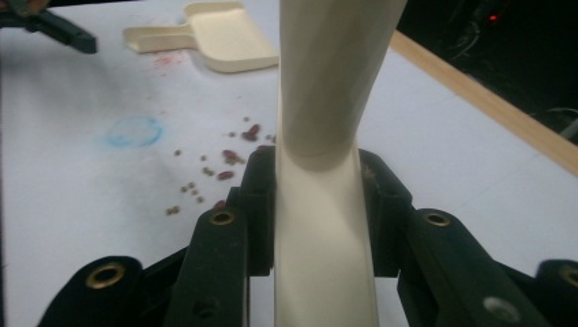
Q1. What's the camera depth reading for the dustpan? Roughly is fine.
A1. 17 inches

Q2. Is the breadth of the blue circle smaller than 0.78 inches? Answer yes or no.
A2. No

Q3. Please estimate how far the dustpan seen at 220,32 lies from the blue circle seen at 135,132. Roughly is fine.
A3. 9 inches

